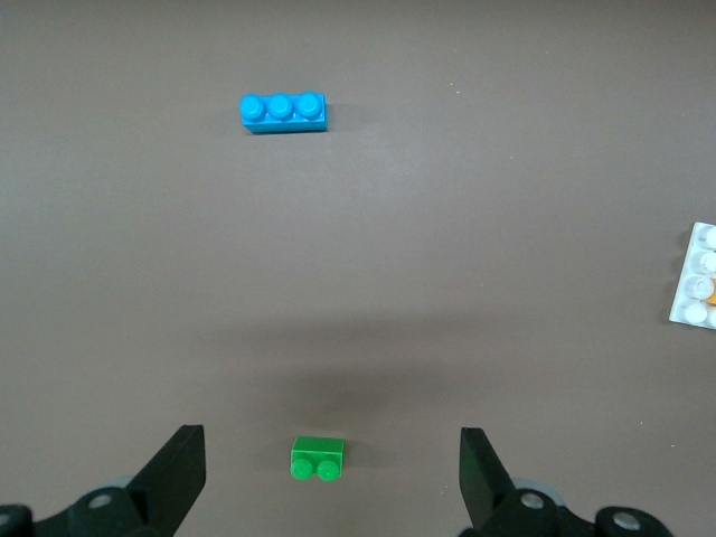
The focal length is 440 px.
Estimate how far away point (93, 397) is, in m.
0.56
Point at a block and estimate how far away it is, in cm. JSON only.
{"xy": [282, 112], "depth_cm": 47.7}
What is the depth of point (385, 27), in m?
0.51
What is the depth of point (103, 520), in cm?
9.7
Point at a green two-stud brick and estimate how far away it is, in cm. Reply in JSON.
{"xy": [317, 455], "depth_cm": 52.5}
